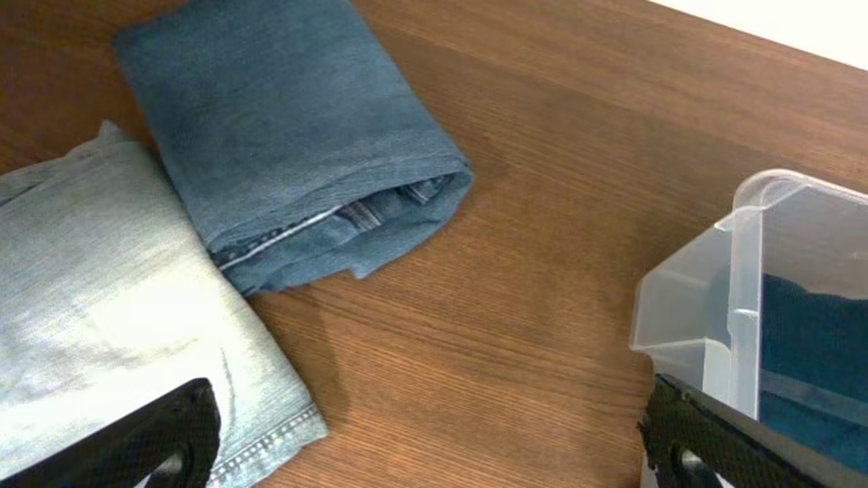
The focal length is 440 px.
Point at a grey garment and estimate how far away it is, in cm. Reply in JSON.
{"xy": [315, 163], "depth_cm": 29.4}
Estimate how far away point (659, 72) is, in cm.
43.5
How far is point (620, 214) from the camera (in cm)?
37.6
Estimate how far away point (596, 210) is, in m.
0.375
